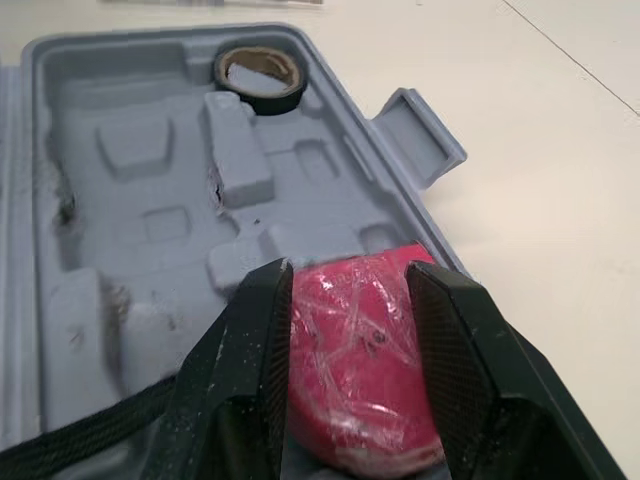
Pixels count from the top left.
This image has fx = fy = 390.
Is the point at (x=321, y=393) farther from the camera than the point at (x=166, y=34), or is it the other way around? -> point at (x=166, y=34)
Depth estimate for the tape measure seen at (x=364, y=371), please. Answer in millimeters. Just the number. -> 95
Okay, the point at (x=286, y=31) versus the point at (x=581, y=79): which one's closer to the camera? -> point at (x=286, y=31)
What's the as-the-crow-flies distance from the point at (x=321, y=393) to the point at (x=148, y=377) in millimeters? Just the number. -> 46
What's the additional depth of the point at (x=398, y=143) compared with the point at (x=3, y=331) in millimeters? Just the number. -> 52
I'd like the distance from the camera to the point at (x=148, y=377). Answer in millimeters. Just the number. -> 101
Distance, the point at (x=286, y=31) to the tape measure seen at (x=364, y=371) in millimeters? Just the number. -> 167
